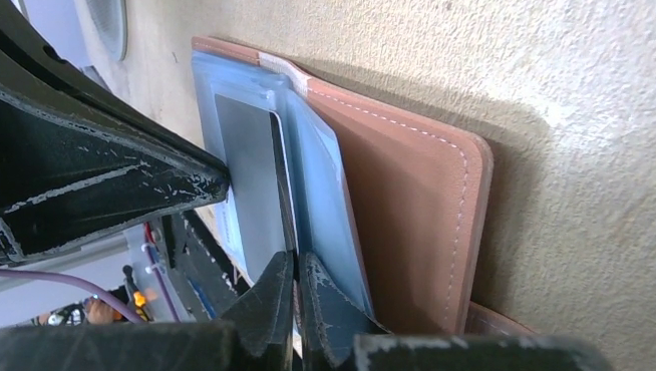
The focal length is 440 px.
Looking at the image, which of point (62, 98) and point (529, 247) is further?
point (62, 98)

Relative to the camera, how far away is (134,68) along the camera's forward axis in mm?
339

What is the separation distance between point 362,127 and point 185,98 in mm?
173

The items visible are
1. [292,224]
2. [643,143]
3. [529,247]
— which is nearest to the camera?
[643,143]

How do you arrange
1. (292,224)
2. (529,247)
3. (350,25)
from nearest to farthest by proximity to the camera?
1. (529,247)
2. (350,25)
3. (292,224)

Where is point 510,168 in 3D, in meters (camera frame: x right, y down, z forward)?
(0.034, -0.003, 0.084)

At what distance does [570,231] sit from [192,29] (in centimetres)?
18.7

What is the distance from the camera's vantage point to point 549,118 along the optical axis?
0.248 ft

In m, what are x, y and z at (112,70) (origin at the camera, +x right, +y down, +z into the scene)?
(-0.223, -0.119, 0.436)

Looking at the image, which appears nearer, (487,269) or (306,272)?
(487,269)

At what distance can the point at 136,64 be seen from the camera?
0.330 meters

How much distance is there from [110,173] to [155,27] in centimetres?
14.0

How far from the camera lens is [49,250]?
0.514ft

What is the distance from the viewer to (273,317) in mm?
85

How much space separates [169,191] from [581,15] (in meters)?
0.144

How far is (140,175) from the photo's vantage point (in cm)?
16.0

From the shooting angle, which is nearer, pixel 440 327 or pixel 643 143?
pixel 643 143

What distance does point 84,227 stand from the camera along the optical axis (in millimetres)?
161

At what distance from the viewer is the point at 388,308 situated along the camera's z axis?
0.400 ft

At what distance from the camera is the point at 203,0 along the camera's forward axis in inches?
7.28

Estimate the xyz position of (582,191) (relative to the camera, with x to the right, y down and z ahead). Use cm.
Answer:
(4.2, 0.1, 7.4)
